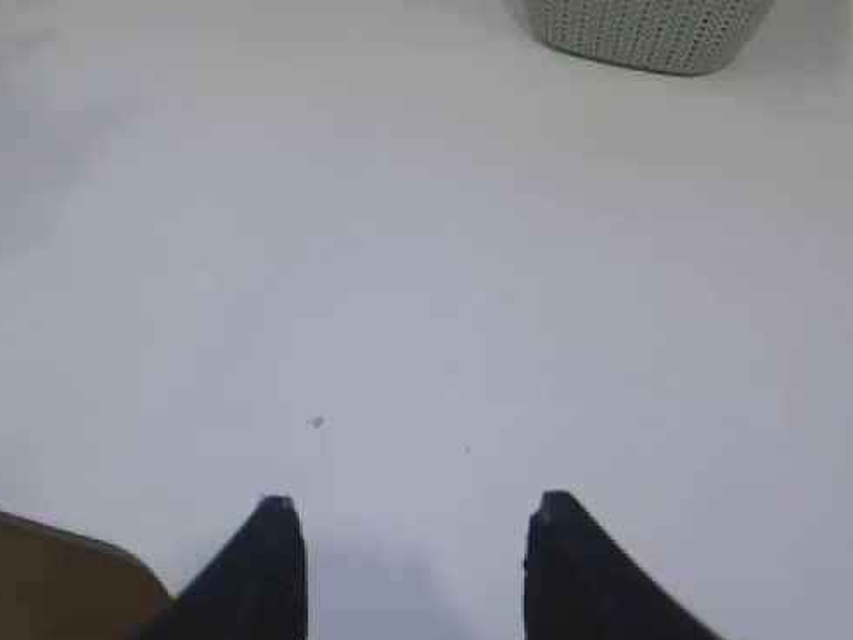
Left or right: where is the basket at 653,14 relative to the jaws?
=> Right
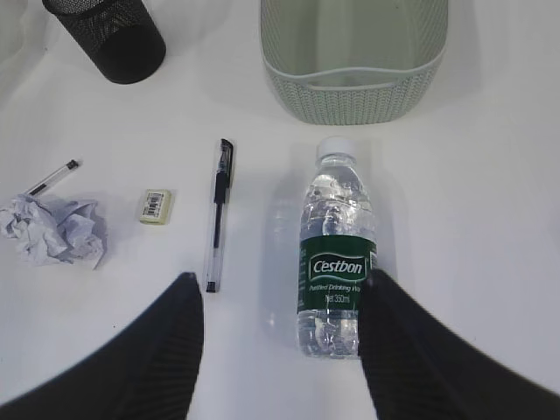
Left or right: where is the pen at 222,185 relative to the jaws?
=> Left
